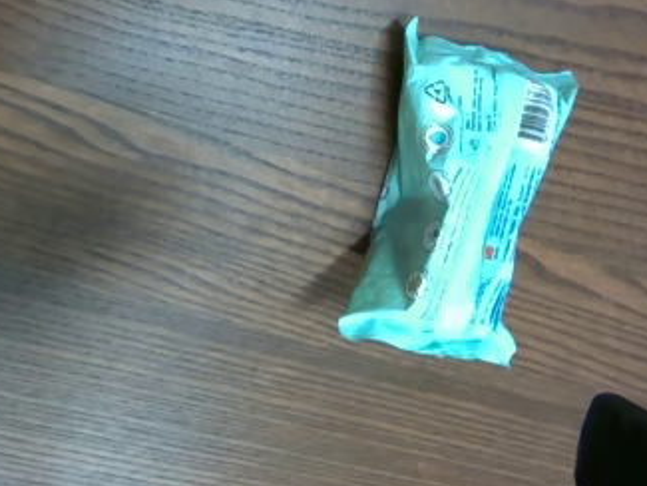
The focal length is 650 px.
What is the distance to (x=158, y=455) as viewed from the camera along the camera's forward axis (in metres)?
0.272

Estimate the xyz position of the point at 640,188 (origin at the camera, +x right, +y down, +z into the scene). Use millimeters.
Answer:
(147, -27, 325)

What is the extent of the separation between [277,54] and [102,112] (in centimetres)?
7.0

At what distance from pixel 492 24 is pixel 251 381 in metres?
0.179

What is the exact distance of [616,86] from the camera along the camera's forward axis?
0.304m

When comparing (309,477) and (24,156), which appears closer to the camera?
(24,156)

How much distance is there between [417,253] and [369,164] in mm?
44

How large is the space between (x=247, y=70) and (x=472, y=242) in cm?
10.6

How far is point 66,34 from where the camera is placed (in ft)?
0.698

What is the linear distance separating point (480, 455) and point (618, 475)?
0.258 meters

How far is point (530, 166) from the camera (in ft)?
0.851

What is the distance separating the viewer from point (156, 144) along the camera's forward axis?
0.235 metres

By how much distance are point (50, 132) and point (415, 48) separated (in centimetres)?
14.3

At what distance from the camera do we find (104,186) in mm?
232

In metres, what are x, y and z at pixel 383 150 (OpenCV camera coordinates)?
(0.024, -0.038, 0.270)

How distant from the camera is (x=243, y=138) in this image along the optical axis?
0.811 ft

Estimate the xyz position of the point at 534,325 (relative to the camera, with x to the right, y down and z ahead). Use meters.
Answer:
(0.098, 0.038, 0.325)

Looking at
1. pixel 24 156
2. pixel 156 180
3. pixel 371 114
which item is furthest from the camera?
pixel 371 114

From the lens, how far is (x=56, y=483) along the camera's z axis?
25.9cm

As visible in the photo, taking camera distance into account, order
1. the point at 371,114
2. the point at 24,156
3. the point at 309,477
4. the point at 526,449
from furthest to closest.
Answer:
the point at 526,449, the point at 309,477, the point at 371,114, the point at 24,156

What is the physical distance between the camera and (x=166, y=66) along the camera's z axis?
22.9 cm

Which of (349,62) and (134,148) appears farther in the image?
(349,62)

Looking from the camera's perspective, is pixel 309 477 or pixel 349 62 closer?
pixel 349 62
